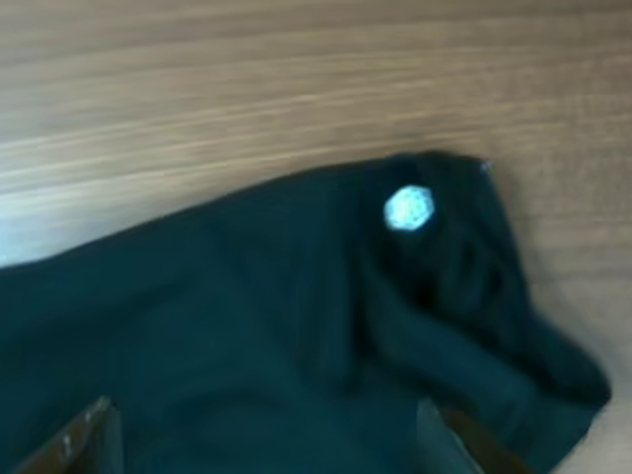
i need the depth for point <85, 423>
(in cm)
Around 8.2 centimetres.
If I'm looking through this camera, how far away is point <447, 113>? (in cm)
I'd estimate 29.3 centimetres.
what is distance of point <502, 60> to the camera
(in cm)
29.5 centimetres, roughly.
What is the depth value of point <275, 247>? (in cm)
Close to 28.5 centimetres.
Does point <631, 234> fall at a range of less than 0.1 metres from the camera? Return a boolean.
false
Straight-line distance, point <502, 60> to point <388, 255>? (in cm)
roughly 10.6 centimetres
